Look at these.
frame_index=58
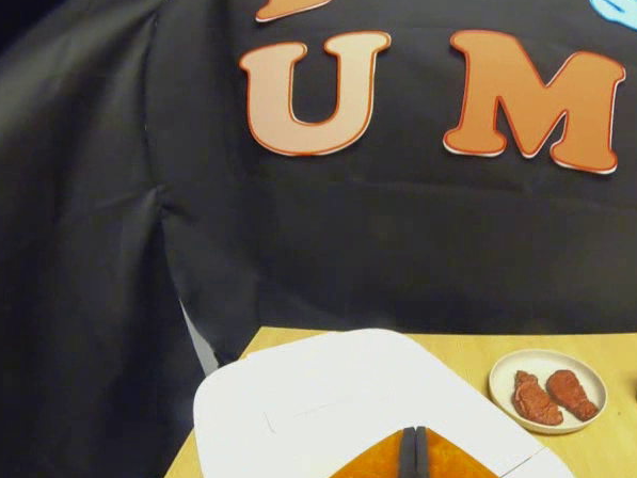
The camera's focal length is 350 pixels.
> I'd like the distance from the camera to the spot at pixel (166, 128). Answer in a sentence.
The camera is 76.1 centimeters from the spot at pixel (166, 128).
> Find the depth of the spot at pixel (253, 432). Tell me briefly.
18.5 centimeters or so.
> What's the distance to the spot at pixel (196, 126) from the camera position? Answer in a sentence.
It's roughly 75.6 centimeters from the lens.
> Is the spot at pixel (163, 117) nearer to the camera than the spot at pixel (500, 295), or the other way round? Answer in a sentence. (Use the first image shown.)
That would be the spot at pixel (500, 295).
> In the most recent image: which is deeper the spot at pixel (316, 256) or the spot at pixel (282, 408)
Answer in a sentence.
I think the spot at pixel (316, 256).
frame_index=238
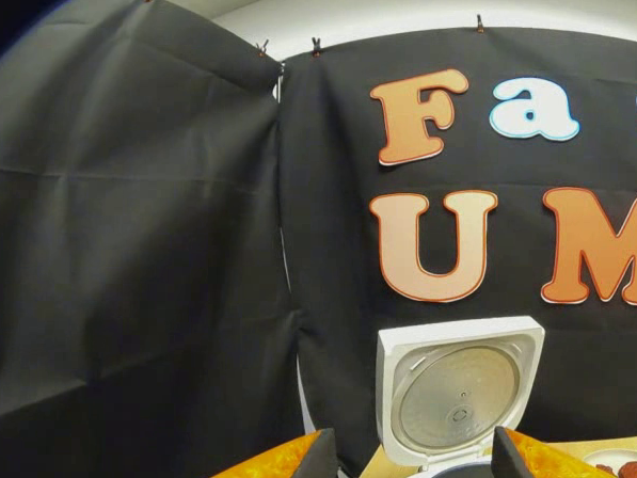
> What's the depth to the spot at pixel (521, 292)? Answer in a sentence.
The spot at pixel (521, 292) sits about 69.9 centimeters away.
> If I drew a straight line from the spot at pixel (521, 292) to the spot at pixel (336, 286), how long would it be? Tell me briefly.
Straight line: 50.4 centimeters.
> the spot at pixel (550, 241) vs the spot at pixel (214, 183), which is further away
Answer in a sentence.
The more distant is the spot at pixel (214, 183).
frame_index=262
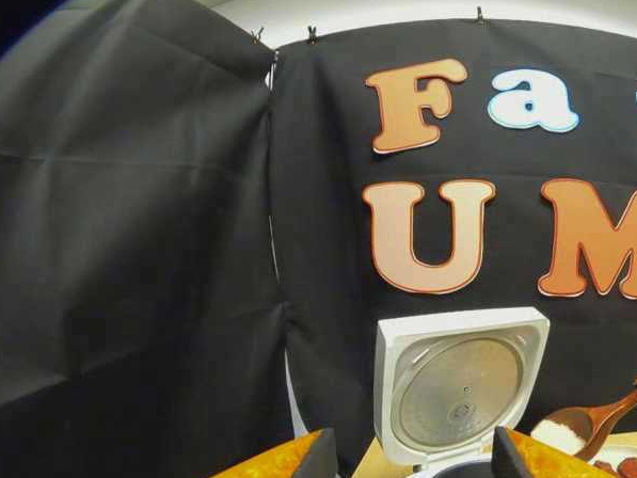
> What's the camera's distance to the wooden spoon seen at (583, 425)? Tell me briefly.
20.8 centimeters from the camera.
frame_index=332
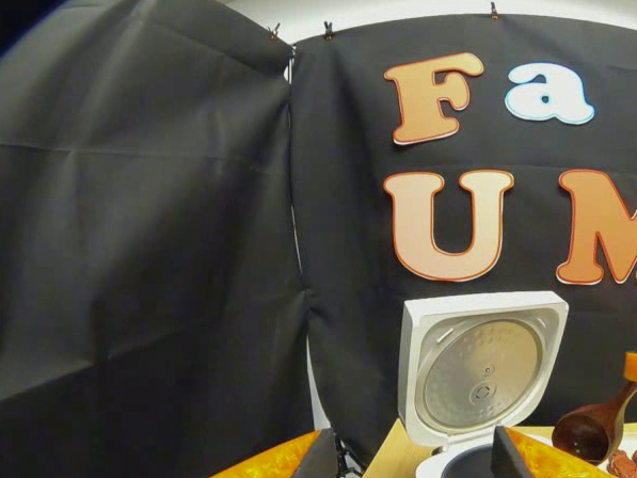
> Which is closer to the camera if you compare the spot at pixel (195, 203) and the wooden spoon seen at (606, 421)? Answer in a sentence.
Pretty sure it's the wooden spoon seen at (606, 421).
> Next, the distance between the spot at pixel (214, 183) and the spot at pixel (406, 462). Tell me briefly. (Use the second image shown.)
approx 78.6 centimeters
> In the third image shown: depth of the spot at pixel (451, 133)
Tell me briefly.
Somewhere near 80.4 centimeters.
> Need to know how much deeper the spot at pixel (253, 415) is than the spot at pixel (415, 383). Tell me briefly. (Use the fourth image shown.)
40.4 centimeters, approximately.
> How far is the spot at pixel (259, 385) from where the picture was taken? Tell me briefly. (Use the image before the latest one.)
81.8 centimeters or so.
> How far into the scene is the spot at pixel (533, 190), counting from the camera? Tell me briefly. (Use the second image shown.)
Roughly 70.9 centimeters.
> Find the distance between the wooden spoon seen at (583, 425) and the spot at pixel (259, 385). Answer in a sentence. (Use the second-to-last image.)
They're about 77.5 centimeters apart.
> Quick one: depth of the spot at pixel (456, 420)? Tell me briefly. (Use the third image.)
Close to 34.7 centimeters.
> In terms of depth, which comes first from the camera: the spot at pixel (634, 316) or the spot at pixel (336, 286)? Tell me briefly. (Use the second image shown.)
Going with the spot at pixel (634, 316).
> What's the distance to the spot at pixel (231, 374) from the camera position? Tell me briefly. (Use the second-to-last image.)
Depth: 75.5 centimeters.
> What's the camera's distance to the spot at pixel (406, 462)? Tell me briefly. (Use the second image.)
Estimated at 35.1 centimeters.
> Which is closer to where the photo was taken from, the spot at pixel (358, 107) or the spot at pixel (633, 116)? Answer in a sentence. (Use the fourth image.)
That's the spot at pixel (633, 116).
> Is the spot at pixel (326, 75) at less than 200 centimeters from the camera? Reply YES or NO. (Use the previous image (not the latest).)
YES.
